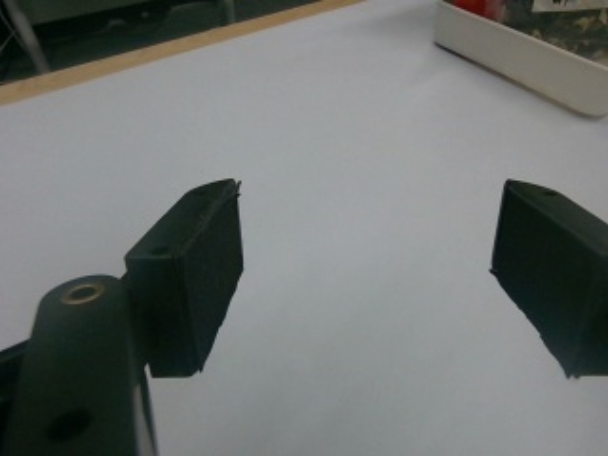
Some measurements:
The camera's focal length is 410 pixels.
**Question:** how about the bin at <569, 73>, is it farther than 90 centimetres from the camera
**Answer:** No

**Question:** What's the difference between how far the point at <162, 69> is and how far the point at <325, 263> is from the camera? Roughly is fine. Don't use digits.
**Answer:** Sixteen centimetres

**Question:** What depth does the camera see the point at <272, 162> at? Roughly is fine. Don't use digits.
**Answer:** Thirty-two centimetres

